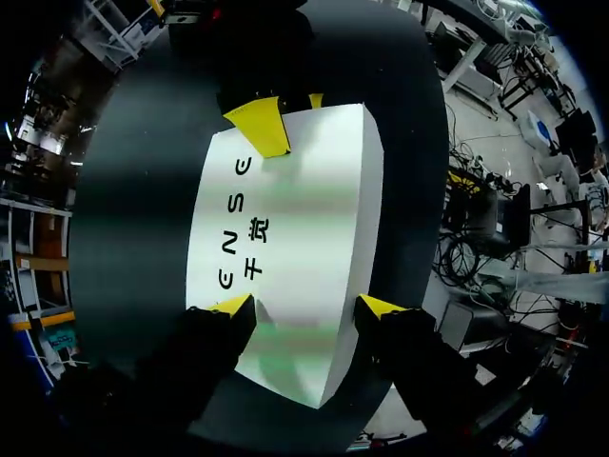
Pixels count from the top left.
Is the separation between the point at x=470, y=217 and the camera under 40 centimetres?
no
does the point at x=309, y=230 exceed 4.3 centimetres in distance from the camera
yes
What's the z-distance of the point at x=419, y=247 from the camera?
18.3 centimetres
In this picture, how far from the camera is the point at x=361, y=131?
10.1 centimetres
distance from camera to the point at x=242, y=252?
12.1 centimetres
